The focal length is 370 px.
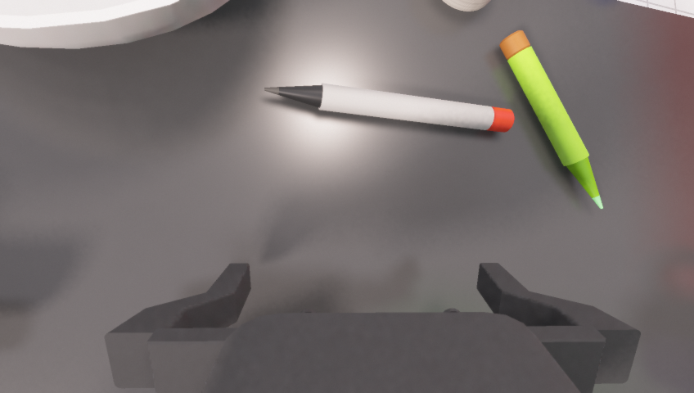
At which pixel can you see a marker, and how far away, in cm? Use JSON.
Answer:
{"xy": [398, 106], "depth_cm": 16.6}

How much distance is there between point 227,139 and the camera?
15.7 cm

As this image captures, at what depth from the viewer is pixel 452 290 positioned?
0.567 feet

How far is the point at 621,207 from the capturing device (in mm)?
204

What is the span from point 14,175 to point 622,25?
31.7 centimetres

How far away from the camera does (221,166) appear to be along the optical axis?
15.5 cm

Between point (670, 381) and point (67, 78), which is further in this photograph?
point (670, 381)

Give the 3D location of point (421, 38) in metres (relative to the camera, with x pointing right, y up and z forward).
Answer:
(0.038, 0.080, 0.187)

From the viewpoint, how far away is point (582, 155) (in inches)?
7.34

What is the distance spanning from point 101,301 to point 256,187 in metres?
0.071

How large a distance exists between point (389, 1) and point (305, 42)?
2.00 inches

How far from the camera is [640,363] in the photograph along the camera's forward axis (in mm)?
193

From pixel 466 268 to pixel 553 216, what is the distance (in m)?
0.058

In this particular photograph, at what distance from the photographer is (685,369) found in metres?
0.200

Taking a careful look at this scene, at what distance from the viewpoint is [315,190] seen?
16.3 cm

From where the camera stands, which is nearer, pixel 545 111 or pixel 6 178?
pixel 6 178

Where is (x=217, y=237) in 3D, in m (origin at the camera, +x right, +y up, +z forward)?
(-0.053, -0.017, 0.151)

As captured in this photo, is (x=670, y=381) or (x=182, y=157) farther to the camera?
(x=670, y=381)
